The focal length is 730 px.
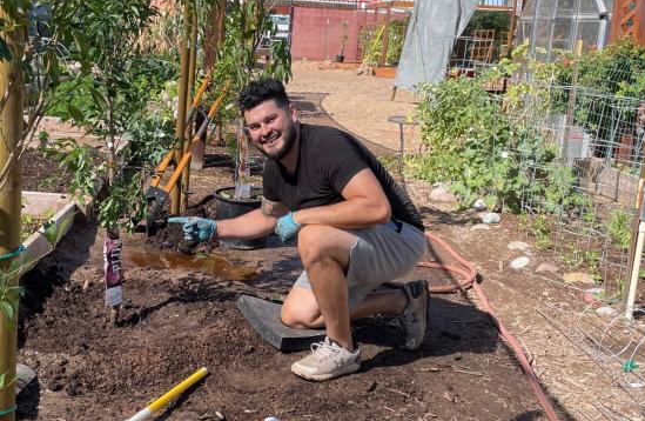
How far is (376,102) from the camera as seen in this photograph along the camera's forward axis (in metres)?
15.5

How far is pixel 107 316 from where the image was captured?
12.1 ft

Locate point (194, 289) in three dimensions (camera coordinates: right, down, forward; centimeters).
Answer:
(-73, 45, 415)

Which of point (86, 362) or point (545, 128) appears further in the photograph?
point (545, 128)

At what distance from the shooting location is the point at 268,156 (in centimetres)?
367

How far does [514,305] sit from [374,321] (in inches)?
41.1

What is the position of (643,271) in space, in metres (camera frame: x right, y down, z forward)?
(2.14, 0.41, 5.23)

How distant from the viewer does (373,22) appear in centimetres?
2646

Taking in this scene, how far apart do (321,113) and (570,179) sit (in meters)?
7.67

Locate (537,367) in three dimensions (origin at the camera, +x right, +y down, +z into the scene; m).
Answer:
(1.08, 0.79, 3.89)

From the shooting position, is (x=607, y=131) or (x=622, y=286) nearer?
(x=622, y=286)

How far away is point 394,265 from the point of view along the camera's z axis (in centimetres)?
363

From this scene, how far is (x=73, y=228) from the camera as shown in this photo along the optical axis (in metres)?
4.95

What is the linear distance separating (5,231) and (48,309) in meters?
2.24

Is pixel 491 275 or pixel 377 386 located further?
pixel 491 275

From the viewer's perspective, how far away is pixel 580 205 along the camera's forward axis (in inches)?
251

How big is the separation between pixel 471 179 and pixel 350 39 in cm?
2299

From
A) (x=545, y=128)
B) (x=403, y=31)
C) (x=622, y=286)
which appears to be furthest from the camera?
(x=403, y=31)

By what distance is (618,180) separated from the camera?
22.4 ft

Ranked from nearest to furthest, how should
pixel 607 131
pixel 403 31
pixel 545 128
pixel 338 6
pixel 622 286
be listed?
1. pixel 622 286
2. pixel 545 128
3. pixel 607 131
4. pixel 403 31
5. pixel 338 6

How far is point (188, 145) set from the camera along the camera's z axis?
18.8 ft

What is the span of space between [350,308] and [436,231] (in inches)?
106

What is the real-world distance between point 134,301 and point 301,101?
11602 millimetres
